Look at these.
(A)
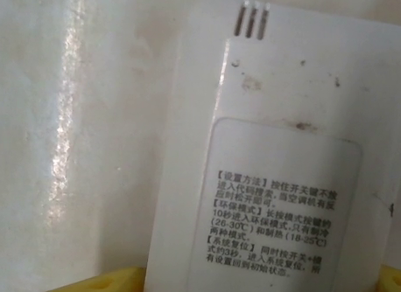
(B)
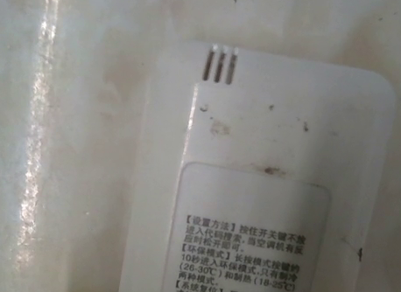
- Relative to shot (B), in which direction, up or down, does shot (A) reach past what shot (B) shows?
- down
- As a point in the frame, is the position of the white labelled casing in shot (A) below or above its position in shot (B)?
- above
